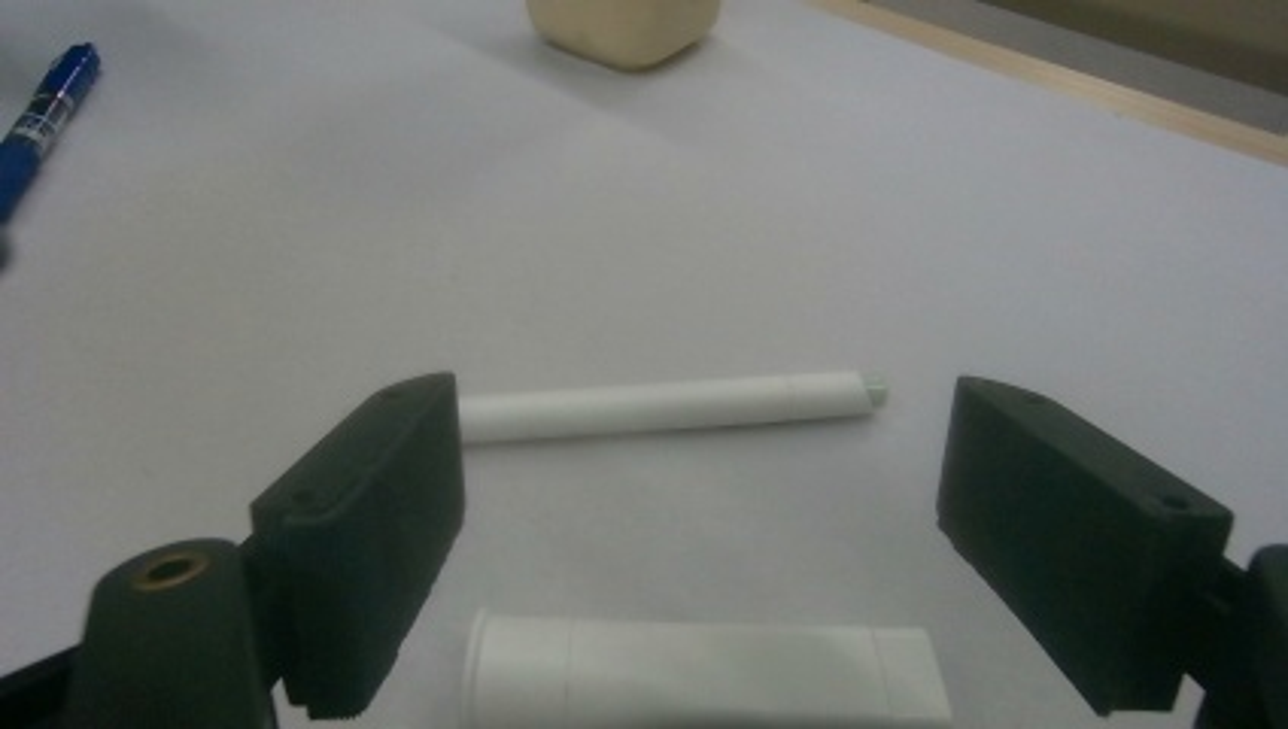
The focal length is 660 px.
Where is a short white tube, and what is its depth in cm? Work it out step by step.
Position in the image: (706, 675)
Edge pixels: (466, 669), (937, 669)
Size in pixels = 937 - 466 = 471 px
Physical size ≈ 8.7 cm
Depth = focal length · physical size / size in pixels = 660 · 8.7 / 471 = 12.2 cm
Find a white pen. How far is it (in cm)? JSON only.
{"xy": [669, 405], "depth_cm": 18.5}
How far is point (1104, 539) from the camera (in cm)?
6.9
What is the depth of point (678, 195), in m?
0.26
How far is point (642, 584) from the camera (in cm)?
15.5
